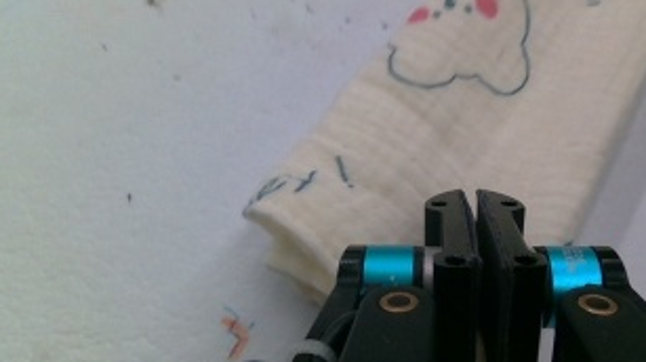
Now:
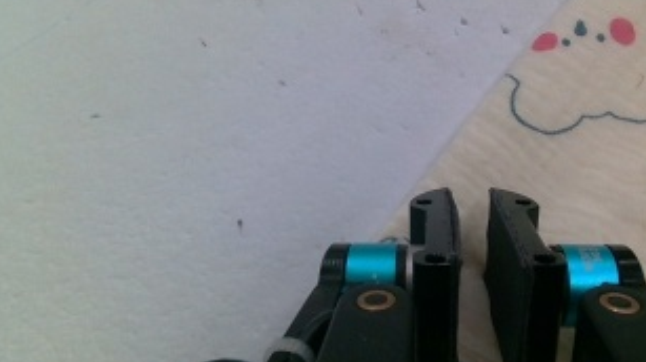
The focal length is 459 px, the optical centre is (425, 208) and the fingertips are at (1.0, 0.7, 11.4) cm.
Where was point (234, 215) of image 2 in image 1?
[124, 191]
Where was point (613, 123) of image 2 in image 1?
[479, 86]
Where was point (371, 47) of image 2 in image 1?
[262, 44]
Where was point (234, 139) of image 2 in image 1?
[129, 127]
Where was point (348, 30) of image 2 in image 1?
[241, 31]
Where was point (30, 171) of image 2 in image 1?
out of view
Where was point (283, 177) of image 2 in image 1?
[173, 156]
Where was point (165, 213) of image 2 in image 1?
[57, 193]
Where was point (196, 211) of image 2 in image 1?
[89, 189]
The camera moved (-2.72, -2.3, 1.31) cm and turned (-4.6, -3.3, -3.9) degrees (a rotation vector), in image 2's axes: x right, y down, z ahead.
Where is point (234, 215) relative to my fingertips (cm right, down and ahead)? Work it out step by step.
Match in image 1: (124, 191)
Lens distortion: small
Corrected for the turn = (124, 191) rotated by (4.6, 3.3, 3.9) degrees = (161, 136)
Parallax in y = 136 - 215 = -79 px
Pixels from centre = 136 - 208 = -72 px
Depth = (focal length · move down - pixels from centre · move ahead) / parallax = (459 · (-2.3) - (-72) · 1.31) / (-79) = (-1055.7 - (-94.32)) / (-79) = -961.38 / (-79) = 12.2 cm
Right of the camera = (x - centre x) · depth / focal length = (234 - 425) · 12.2 / 459 = -5.1 cm
Down from the camera = (y - centre y) · depth / focal length = (215 - 208) · 12.2 / 459 = 0.2 cm
From the fingertips = (right, down, depth) - fingertips = (-5.1, 0.2, 12.2) - (1.0, 0.7, 11.4) = (-6.1, -0.5, 0.8) cm
Between the fingers? no
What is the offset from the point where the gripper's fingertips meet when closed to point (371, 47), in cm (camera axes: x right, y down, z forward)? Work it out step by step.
Match in image 1: (262, 44)
Lens distortion: small
Corrected for the turn = (262, 44) rotated by (4.6, 3.3, 3.9) degrees = (299, -6)
Parallax in x = 299 - 371 = -72 px
Pixels from centre = 299 - 425 = -126 px
Depth = (focal length · move right - pixels from centre · move ahead) / parallax = (459 · (-2.72) - (-126) · 1.31) / (-72) = (-1248.48 - (-165.06)) / (-72) = -1083.42 / (-72) = 15.0 cm
Right of the camera = (x - centre x) · depth / focal length = (371 - 425) · 15.0 / 459 = -1.8 cm
Down from the camera = (y - centre y) · depth / focal length = (47 - 208) · 15.0 / 459 = -5.3 cm
From the fingertips = (right, down, depth) - fingertips = (-1.8, -5.3, 15.0) - (1.0, 0.7, 11.4) = (-2.8, -6.0, 3.6) cm
Between the fingers? no
